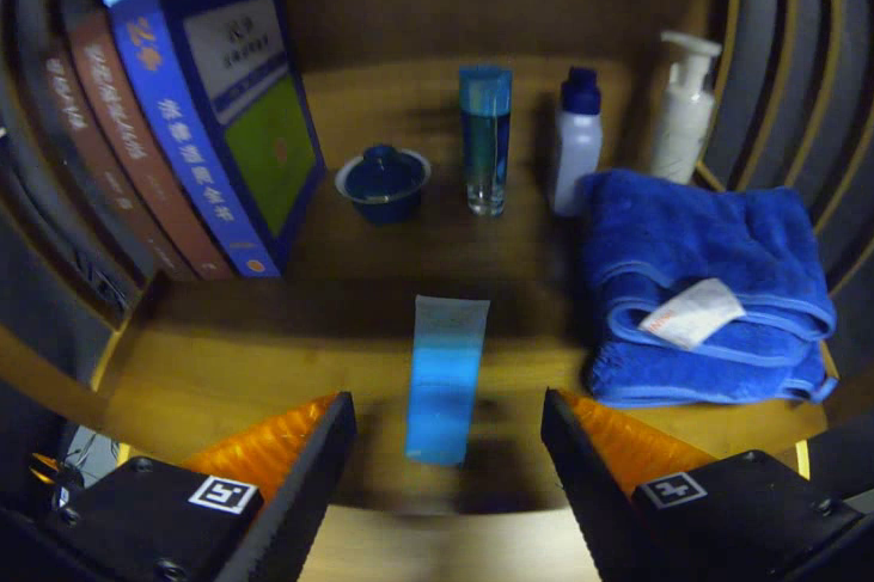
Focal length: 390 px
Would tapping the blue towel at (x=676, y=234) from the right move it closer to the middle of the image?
yes
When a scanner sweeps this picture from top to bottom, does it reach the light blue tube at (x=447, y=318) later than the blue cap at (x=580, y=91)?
yes
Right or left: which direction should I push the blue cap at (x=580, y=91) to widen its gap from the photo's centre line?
right
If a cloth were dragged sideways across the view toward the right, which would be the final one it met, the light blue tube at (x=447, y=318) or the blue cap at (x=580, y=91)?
the blue cap
